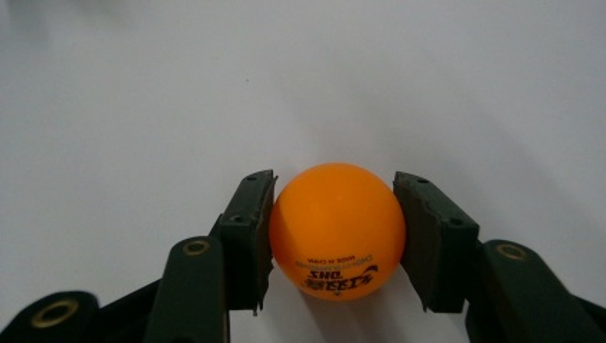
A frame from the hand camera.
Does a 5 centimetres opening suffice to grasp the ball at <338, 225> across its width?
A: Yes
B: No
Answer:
A
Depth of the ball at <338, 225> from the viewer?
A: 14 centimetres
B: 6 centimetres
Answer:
B
